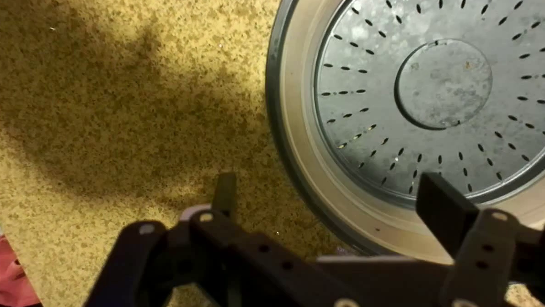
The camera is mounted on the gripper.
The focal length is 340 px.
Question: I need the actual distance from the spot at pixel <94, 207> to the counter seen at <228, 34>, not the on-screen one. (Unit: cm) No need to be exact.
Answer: 24 cm.

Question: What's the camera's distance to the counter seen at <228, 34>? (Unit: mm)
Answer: 311 mm.

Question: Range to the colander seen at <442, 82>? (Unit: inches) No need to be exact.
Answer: 11 in.

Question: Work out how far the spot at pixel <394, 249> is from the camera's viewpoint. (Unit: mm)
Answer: 238 mm.

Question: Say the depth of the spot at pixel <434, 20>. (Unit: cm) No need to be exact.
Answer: 26 cm.

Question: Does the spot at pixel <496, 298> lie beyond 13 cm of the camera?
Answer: No.

